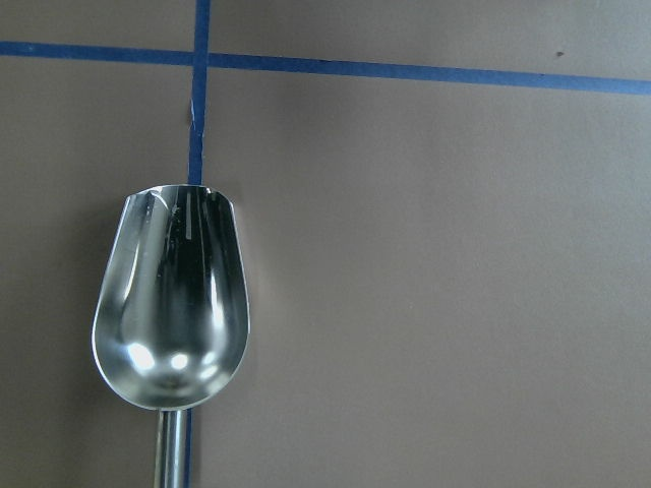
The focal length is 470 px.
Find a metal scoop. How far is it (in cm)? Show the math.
Location: (170, 327)
Edge pixels: (94, 318), (243, 350)
Size in pixels = √((243 − 94)² + (350 − 318)²) = 152 px
True size ≈ 9.8 cm
Depth = focal length × true size / size in pixels = 470 × 9.8 / 152 = 30.3 cm
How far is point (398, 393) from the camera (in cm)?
35.3
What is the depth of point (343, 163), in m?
0.344
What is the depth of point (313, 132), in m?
0.342
